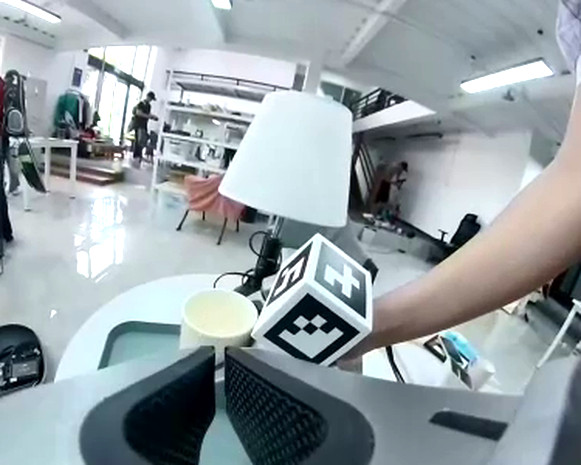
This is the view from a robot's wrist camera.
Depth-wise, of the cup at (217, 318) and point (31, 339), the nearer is the cup at (217, 318).
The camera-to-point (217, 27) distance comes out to 8.3 feet.
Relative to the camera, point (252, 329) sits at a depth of 0.7 feet.
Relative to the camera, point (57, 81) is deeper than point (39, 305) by 6.4 feet.
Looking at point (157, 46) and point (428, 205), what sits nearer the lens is point (157, 46).
